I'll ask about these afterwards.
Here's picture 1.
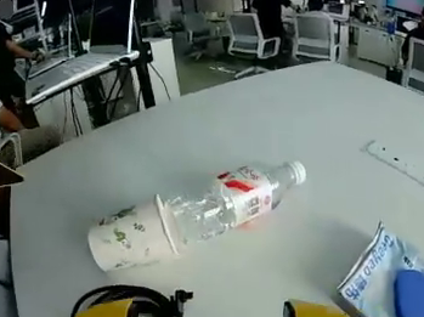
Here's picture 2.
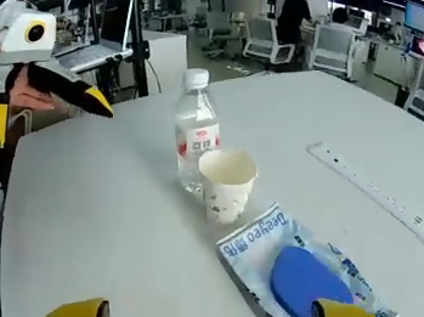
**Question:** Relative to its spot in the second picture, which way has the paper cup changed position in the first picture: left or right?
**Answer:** left

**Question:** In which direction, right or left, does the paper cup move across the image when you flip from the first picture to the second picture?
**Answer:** right

